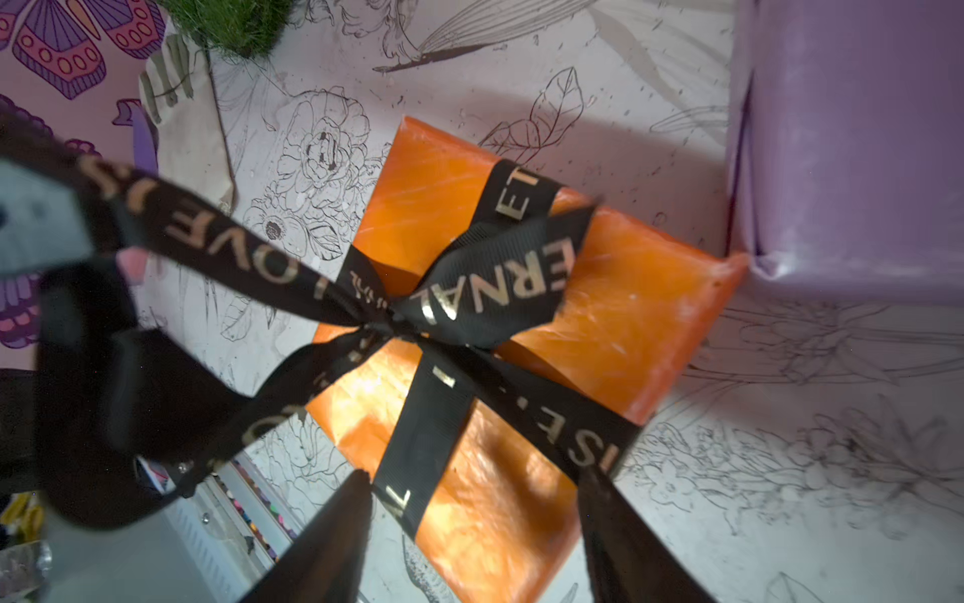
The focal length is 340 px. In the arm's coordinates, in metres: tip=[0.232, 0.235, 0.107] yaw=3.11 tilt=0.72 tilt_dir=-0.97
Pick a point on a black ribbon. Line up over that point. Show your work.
Black ribbon: pixel (484, 283)
Going straight down, the gripper lands at: (504, 463)
Error right in the image ≈ 0.008 m, ignoring height (the point only appears left of the landing spot because of the viewpoint)
Error up in the image ≈ 0.052 m
Image right, in the arm's axes = (cos(yaw), sin(yaw)) = (cos(3.11), sin(3.11)) = (-1.000, 0.032)
Image up, in the arm's axes = (-sin(yaw), cos(yaw)) = (-0.032, -1.000)
Move = error right × image right + error up × image up = 0.008 × (-1.000, 0.032) + 0.052 × (-0.032, -1.000) = (-0.010, -0.052) m
Goal = tip + move = (0.232, 0.235) + (-0.010, -0.052) = (0.222, 0.183) m
Length of the move = √((-0.010)² + (-0.052)²) = 0.053 m
Lined up before the move (within 0.02 m)? 0.053 ≥ 0.02, so no
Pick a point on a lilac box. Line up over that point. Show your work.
Lilac box: pixel (861, 156)
Going straight down, the gripper lands at: (504, 463)
Error right in the image ≈ 0.091 m
Error up in the image ≈ 0.079 m
Image right, in the arm's axes = (cos(yaw), sin(yaw)) = (cos(3.11), sin(3.11)) = (-1.000, 0.032)
Image up, in the arm's axes = (-sin(yaw), cos(yaw)) = (-0.032, -1.000)
Move = error right × image right + error up × image up = 0.091 × (-1.000, 0.032) + 0.079 × (-0.032, -1.000) = (-0.094, -0.076) m
Goal = tip + move = (0.232, 0.235) + (-0.094, -0.076) = (0.138, 0.159) m
Length of the move = √((-0.094)² + (-0.076)²) = 0.121 m
Lined up before the move (within 0.02 m)? 0.121 ≥ 0.02, so no
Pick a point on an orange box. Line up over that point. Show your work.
Orange box: pixel (626, 314)
Going straight down, the gripper lands at: (504, 463)
Error right in the image ≈ 0.040 m
Error up in the image ≈ 0.045 m
Image right, in the arm's axes = (cos(yaw), sin(yaw)) = (cos(3.11), sin(3.11)) = (-1.000, 0.032)
Image up, in the arm's axes = (-sin(yaw), cos(yaw)) = (-0.032, -1.000)
Move = error right × image right + error up × image up = 0.040 × (-1.000, 0.032) + 0.045 × (-0.032, -1.000) = (-0.041, -0.044) m
Goal = tip + move = (0.232, 0.235) + (-0.041, -0.044) = (0.191, 0.191) m
Length of the move = √((-0.041)² + (-0.044)²) = 0.060 m
Lined up before the move (within 0.02 m)? 0.060 ≥ 0.02, so no
